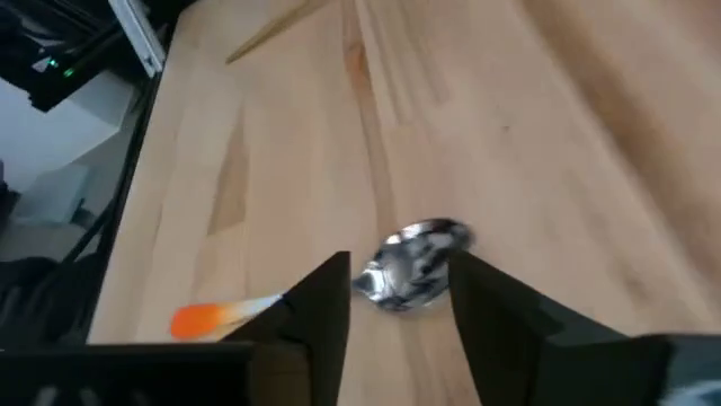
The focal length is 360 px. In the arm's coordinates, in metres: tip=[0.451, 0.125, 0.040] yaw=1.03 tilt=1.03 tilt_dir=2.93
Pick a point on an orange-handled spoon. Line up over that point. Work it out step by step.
Orange-handled spoon: pixel (411, 271)
Going straight down, the gripper lands at: (449, 307)
Error right in the image ≈ -0.011 m
Error up in the image ≈ 0.015 m
Image right, in the arm's axes = (cos(yaw), sin(yaw)) = (cos(1.03), sin(1.03)) = (0.515, 0.857)
Image up, in the arm's axes = (-sin(yaw), cos(yaw)) = (-0.857, 0.515)
Move = error right × image right + error up × image up = -0.011 × (0.515, 0.857) + 0.015 × (-0.857, 0.515) = (-0.019, -0.002) m
Goal = tip + move = (0.451, 0.125) + (-0.019, -0.002) = (0.432, 0.123) m
Distance to move = √((-0.019)² + (-0.002)²) = 0.019 m
Lined up already (within 0.02 m)? 0.019 < 0.02, so yes
